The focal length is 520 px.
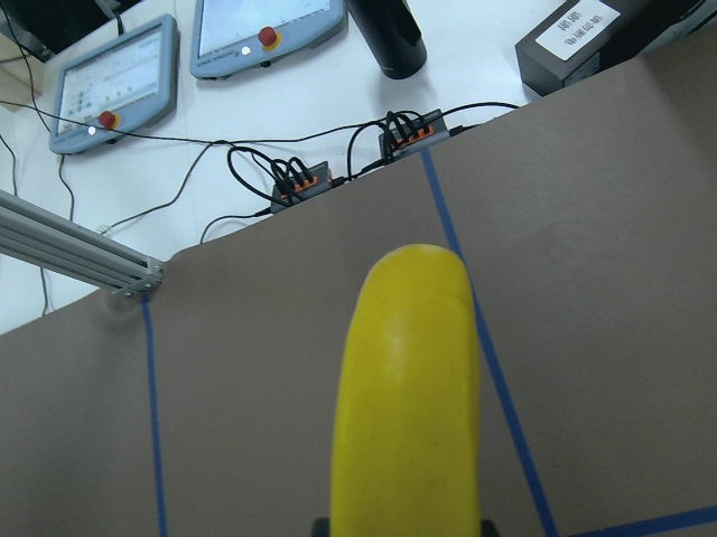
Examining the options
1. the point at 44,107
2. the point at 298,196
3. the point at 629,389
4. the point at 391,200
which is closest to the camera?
the point at 629,389

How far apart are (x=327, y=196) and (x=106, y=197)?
493 mm

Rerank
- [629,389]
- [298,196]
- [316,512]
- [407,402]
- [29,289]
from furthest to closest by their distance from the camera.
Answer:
[29,289] → [298,196] → [316,512] → [629,389] → [407,402]

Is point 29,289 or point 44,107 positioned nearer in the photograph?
point 29,289

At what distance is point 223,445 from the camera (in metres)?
0.595

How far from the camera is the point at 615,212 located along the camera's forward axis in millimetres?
481

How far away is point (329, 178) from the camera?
670mm

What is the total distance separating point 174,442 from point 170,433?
1.2cm

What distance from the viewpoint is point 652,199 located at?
47.0cm

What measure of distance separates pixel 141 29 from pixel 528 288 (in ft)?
2.820

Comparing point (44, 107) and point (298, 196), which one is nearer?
point (298, 196)

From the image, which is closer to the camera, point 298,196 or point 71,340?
point 298,196

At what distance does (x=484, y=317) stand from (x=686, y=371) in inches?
6.74

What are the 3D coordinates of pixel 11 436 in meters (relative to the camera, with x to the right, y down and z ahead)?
(-0.507, 0.249, 0.751)

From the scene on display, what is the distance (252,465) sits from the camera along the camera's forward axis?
57.0 centimetres

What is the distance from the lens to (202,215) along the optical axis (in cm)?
78.7

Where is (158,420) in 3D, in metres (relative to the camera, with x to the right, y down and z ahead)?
(-0.249, 0.191, 0.643)

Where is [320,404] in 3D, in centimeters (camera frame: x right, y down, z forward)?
(-4.1, 14.8, 55.6)

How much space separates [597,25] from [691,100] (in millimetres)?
138

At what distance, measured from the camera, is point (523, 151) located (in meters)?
0.546

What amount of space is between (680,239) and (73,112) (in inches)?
39.73

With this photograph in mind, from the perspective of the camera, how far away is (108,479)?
2.148 feet

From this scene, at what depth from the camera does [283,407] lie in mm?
574
